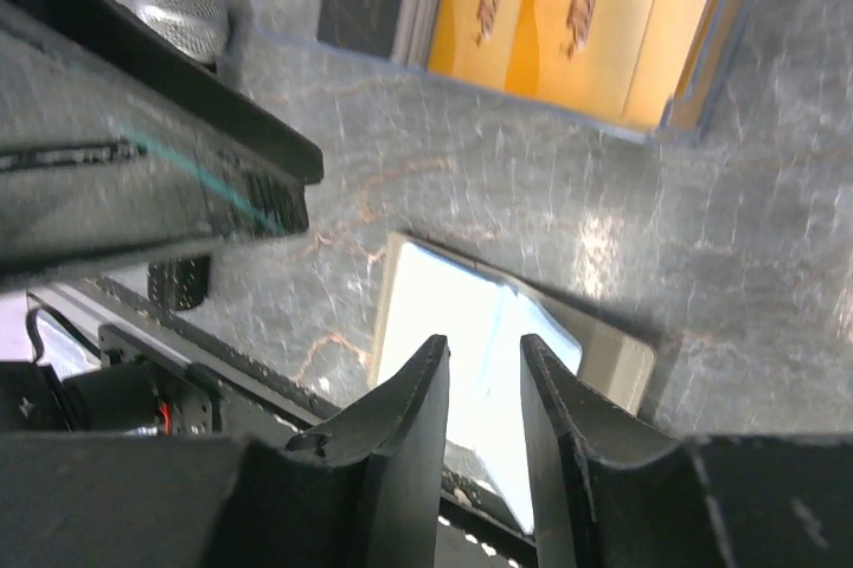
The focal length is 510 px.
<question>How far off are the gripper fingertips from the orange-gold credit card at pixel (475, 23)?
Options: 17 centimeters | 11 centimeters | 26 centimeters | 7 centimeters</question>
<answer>17 centimeters</answer>
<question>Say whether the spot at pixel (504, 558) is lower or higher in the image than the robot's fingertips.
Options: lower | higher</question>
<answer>lower</answer>
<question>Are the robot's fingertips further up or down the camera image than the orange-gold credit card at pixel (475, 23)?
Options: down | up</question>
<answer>down</answer>
